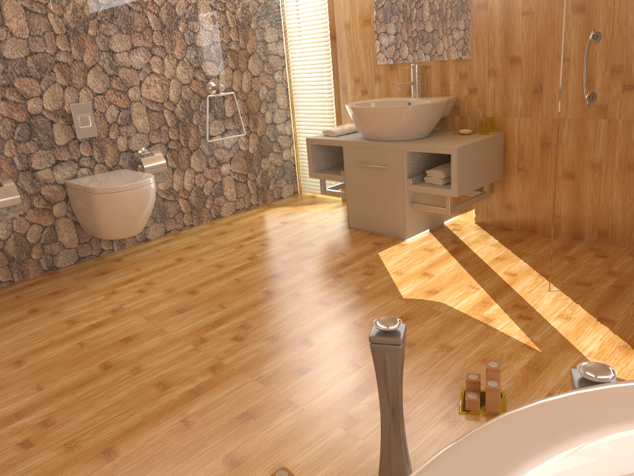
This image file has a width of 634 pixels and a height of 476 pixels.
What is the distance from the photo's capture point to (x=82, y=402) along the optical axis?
6.32 feet

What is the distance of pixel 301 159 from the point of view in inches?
174

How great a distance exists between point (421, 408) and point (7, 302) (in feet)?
7.39

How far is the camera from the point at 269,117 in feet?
13.7

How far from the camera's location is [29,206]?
3091 mm

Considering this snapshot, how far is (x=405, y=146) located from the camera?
3.06 m

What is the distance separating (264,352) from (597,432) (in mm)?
1673

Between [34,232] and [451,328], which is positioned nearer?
[451,328]

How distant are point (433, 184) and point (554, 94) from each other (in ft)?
2.55

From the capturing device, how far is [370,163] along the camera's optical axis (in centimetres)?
328

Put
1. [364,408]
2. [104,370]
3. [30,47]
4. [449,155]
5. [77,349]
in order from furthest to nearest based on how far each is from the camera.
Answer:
[449,155] > [30,47] > [77,349] > [104,370] > [364,408]

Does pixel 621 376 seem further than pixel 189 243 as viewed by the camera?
No

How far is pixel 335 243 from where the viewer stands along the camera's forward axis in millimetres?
3299

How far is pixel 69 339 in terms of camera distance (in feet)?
7.87

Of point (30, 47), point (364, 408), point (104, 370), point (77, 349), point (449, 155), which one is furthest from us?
point (449, 155)

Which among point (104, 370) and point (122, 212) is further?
point (122, 212)

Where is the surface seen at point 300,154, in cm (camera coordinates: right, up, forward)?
(-13, 68, 445)

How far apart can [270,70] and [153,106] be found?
1.01m

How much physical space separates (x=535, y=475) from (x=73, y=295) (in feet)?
9.12

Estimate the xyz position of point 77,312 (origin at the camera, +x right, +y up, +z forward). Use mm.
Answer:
(-1163, -360, 2669)

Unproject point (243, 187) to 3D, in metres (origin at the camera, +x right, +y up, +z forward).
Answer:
(-0.55, 0.38, 4.13)

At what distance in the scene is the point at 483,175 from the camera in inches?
121

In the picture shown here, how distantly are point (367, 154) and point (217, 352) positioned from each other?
1615 mm
